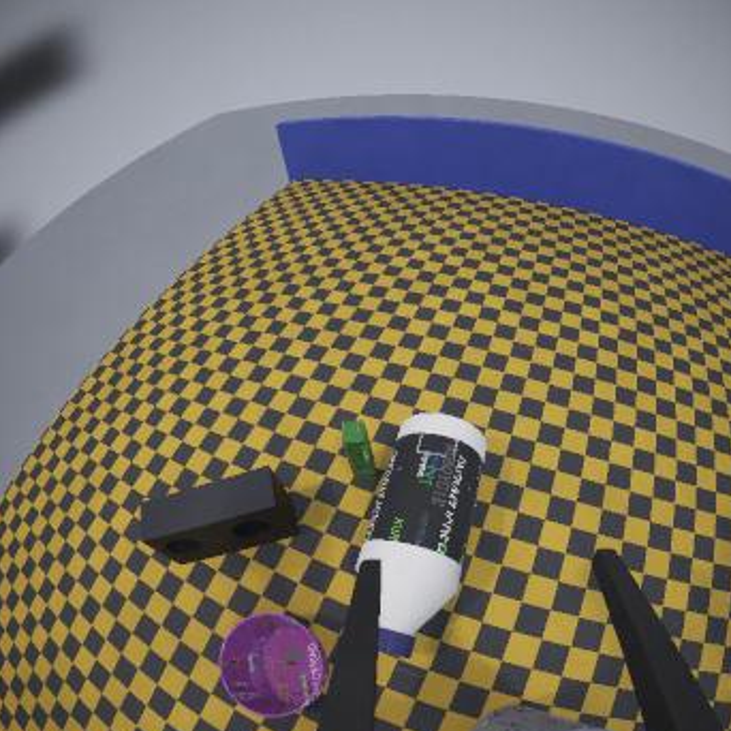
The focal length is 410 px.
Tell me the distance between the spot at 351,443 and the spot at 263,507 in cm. 6.9
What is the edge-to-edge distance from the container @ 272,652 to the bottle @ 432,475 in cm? 2.3
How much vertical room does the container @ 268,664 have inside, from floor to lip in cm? 3.2
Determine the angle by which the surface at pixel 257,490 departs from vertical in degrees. 90
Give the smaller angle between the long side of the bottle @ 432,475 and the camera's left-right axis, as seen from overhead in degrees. 72
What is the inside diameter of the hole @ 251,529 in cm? 2.7
